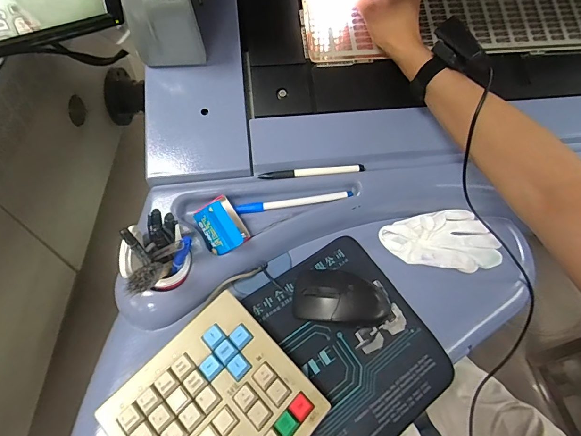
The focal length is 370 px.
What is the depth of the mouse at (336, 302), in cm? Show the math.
Edges: (293, 292), (391, 304)
Physical size across the line of sight ≈ 11.4 cm
Size in the image = √((391 − 293)² + (304 − 292)²) = 99 px
Depth = focal length × physical size ÷ size in the image = 370 × 11.4 ÷ 99 = 42.6 cm
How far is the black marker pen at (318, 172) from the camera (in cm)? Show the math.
Edges: (258, 176), (364, 168)
Physical size across the line of sight ≈ 13.5 cm
Size in the image = √((364 − 258)² + (176 − 168)²) = 106 px
Depth = focal length × physical size ÷ size in the image = 370 × 13.5 ÷ 106 = 47.1 cm
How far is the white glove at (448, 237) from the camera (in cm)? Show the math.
Edges: (378, 235), (503, 255)
Physical size across the line of sight ≈ 16.6 cm
Size in the image = √((503 − 378)² + (255 − 235)²) = 127 px
Depth = focal length × physical size ÷ size in the image = 370 × 16.6 ÷ 127 = 48.4 cm
